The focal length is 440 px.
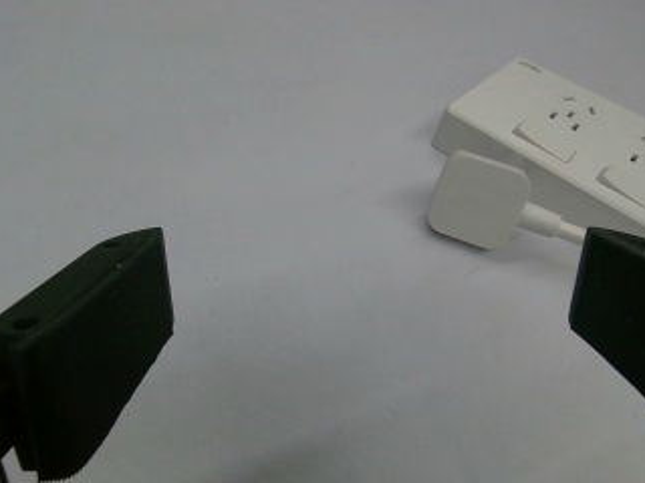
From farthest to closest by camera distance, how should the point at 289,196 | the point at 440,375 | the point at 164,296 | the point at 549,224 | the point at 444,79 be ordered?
1. the point at 444,79
2. the point at 289,196
3. the point at 549,224
4. the point at 440,375
5. the point at 164,296

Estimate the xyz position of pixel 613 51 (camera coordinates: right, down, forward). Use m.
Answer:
(0.230, -0.151, 0.333)

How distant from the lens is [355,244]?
189 millimetres

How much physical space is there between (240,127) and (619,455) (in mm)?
213

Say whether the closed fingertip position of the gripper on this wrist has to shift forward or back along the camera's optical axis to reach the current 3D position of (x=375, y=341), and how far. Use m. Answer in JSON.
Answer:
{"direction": "forward", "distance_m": 0.051}

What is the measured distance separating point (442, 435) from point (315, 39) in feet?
0.834

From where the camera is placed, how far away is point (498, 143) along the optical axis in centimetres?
20.8

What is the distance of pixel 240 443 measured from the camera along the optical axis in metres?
0.136

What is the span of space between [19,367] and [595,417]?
172 mm

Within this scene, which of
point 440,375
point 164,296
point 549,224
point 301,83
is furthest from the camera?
point 301,83

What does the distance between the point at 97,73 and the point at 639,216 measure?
279 millimetres

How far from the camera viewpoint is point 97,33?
26.8 centimetres

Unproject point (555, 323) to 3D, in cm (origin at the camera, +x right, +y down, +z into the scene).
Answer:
(9.5, 3.3, 17.4)

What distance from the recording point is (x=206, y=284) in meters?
0.170

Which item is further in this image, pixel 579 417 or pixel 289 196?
pixel 289 196

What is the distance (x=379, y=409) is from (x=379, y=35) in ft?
0.852

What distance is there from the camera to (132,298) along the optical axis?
0.080 meters

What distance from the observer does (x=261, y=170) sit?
0.211 meters

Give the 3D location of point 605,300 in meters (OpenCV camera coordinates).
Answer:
(0.056, 0.012, 0.083)

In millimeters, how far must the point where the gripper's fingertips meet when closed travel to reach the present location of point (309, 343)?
62

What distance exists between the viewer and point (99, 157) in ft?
0.673

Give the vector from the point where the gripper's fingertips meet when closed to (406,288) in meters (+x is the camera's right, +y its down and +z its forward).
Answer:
(0.019, 0.017, 0.066)

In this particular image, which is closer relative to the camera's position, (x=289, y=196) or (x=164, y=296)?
(x=164, y=296)

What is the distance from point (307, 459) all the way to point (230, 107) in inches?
7.06

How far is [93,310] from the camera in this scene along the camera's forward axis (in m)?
0.071

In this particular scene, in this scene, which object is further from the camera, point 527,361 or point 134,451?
point 527,361

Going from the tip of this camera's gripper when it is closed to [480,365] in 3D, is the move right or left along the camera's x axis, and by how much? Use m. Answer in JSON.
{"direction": "right", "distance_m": 0.044}
